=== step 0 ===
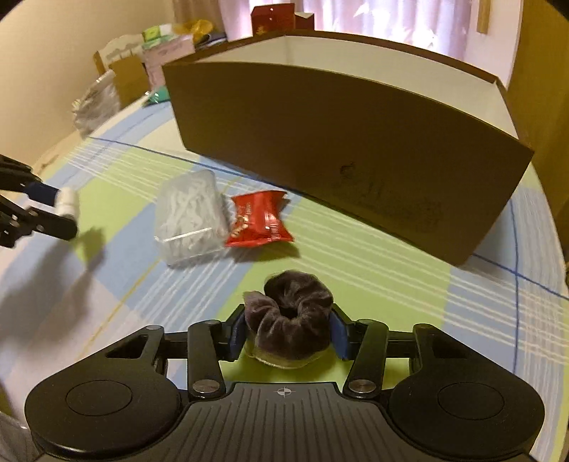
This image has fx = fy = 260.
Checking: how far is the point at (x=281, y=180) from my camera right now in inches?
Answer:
9.7
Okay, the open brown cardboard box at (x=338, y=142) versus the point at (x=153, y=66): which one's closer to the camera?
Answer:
open brown cardboard box at (x=338, y=142)
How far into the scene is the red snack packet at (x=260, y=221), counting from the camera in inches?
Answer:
7.8
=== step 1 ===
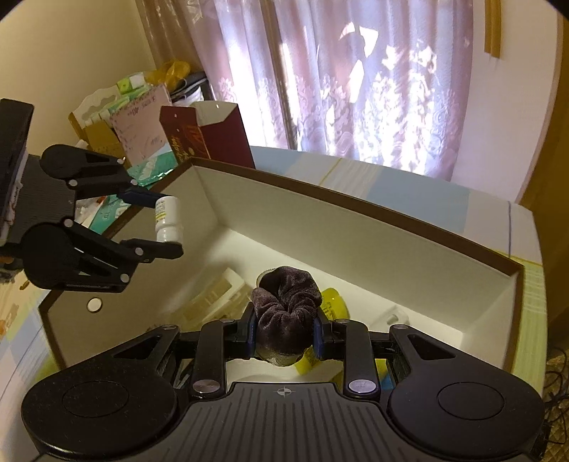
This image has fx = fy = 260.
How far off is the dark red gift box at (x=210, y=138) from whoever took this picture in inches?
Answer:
11.3
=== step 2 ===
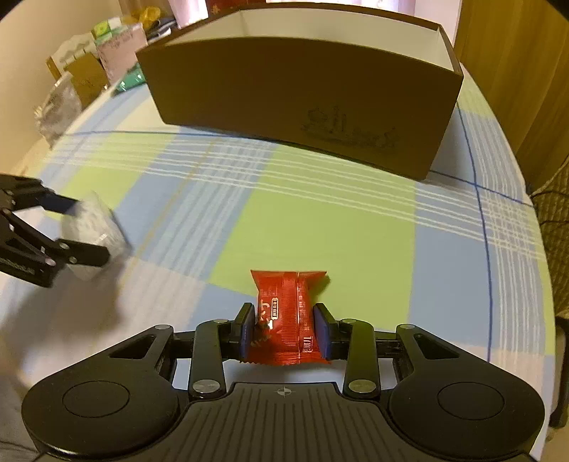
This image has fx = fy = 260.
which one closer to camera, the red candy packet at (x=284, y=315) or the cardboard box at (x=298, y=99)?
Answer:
red candy packet
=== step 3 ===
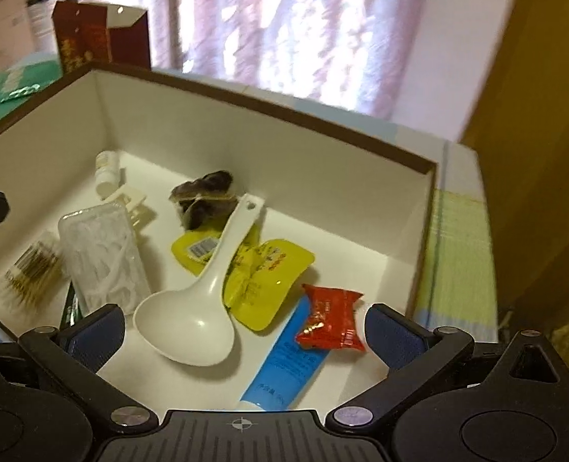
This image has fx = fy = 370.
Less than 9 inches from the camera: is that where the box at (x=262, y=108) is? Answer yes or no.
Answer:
No
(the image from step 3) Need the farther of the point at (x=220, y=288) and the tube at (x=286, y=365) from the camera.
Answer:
point at (x=220, y=288)
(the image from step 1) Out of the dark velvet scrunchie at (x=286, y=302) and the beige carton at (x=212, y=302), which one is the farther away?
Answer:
beige carton
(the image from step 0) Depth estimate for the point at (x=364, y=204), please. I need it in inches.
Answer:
8.0
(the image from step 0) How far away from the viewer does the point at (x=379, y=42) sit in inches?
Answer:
10.9
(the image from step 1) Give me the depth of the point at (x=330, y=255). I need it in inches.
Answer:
10.2
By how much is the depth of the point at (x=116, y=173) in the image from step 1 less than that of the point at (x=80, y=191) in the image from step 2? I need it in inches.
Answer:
2.7
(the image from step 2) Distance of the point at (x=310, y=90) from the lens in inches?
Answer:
7.9
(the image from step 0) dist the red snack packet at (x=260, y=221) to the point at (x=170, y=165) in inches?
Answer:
6.9
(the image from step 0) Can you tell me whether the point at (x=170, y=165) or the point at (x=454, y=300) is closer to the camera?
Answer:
point at (x=454, y=300)
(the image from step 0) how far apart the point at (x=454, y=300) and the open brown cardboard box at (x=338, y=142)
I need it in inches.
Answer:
5.8
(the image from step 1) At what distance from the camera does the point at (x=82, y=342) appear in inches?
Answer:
8.2
